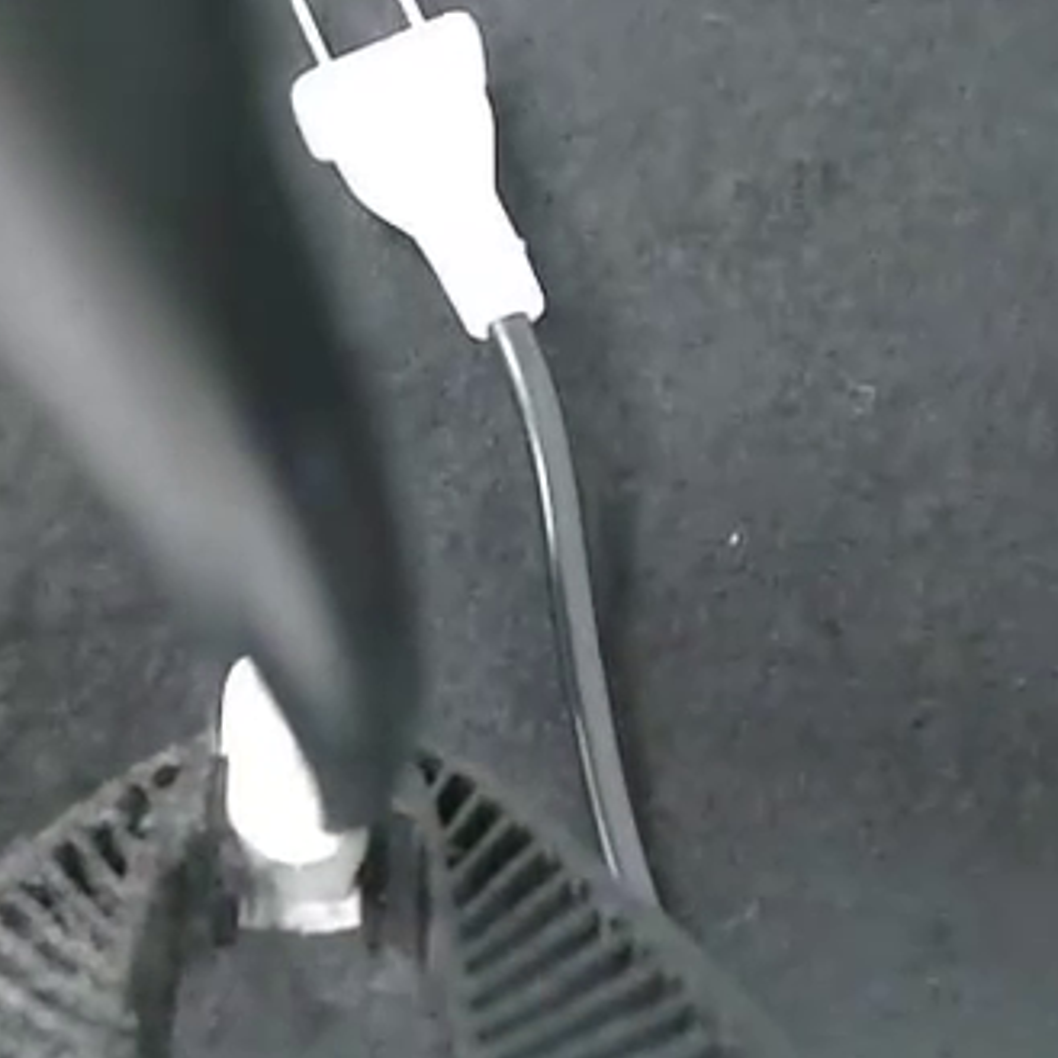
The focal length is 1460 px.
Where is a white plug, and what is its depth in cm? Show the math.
Position in the image: (397, 114)
Opposite edges: (338, 170), (494, 133)
Size in the image = √((494 - 338)² + (170 - 133)²) = 160 px
Actual size ≈ 2.0 cm
Depth = focal length · actual size / size in the image = 1460 · 2.0 / 160 = 18.2 cm
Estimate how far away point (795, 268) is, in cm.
17.7
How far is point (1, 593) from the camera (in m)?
0.18
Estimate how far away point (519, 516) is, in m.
0.18
